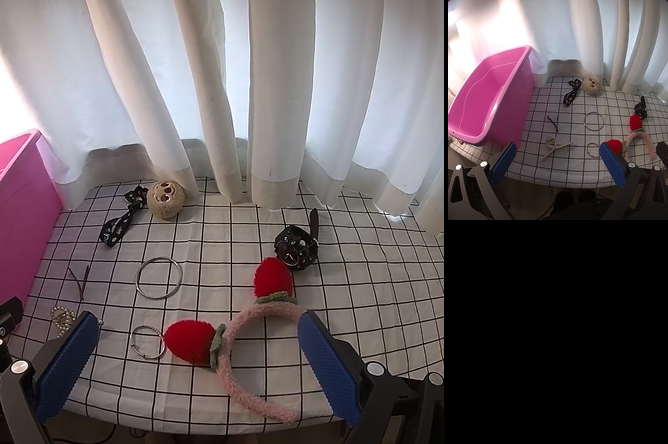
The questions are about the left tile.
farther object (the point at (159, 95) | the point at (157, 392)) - The point at (159, 95).
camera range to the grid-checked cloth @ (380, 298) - 0.33 meters.
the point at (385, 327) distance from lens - 0.30 meters.
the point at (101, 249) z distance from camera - 0.39 meters.
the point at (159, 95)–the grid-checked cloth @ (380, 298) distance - 0.45 meters.
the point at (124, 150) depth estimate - 0.46 meters.
